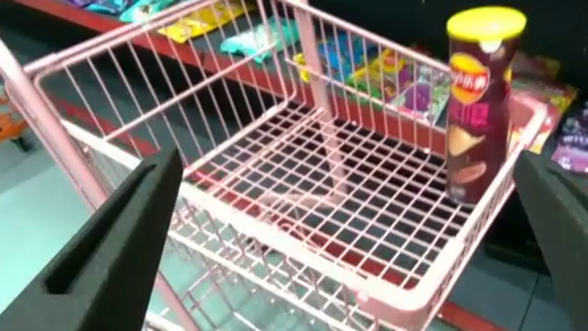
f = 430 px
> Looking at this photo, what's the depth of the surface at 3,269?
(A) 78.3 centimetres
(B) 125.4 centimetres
(B)
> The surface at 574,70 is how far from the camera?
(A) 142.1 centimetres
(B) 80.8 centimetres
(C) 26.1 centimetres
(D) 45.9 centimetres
(B)
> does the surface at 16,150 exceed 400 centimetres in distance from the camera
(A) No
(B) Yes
(A)
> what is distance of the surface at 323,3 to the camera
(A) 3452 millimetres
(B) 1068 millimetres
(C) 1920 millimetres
(B)
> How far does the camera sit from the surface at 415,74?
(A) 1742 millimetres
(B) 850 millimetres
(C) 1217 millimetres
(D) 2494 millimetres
(B)
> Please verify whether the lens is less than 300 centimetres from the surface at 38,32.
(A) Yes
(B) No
(A)
